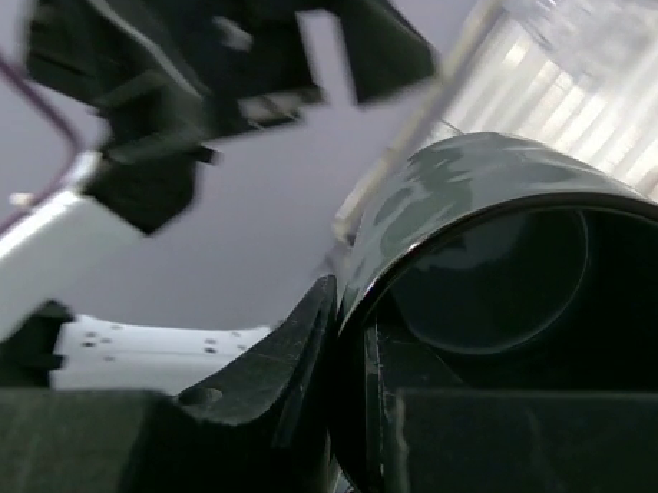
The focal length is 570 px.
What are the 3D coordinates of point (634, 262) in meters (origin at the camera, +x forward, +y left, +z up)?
(0.147, -0.083, -0.005)

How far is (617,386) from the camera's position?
146mm

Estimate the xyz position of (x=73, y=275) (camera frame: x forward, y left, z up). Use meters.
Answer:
(0.422, 0.184, -0.021)

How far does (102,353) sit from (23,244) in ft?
0.47

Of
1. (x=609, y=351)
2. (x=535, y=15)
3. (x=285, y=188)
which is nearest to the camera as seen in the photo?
(x=609, y=351)

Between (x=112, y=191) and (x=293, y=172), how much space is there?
0.43m

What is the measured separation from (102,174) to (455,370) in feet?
0.90

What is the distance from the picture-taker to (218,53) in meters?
0.26

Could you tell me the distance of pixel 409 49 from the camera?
0.22 metres

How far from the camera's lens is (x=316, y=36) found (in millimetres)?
694

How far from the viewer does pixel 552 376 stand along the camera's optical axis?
16.2cm

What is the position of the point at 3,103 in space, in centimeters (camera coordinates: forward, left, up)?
(66.4, 37.3, 16.5)

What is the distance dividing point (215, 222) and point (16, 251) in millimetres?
408

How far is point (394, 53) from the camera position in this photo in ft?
0.76

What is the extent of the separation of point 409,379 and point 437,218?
0.127 ft

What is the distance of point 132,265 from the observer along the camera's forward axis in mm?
807

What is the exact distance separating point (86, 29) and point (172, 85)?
0.07m

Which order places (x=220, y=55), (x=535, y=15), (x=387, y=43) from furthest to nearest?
(x=535, y=15) → (x=220, y=55) → (x=387, y=43)

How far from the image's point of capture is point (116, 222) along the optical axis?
0.39 m

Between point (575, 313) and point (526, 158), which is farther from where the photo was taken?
point (575, 313)

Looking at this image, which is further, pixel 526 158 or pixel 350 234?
pixel 350 234

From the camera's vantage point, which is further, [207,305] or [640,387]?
[207,305]

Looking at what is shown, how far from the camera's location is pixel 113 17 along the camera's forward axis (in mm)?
206
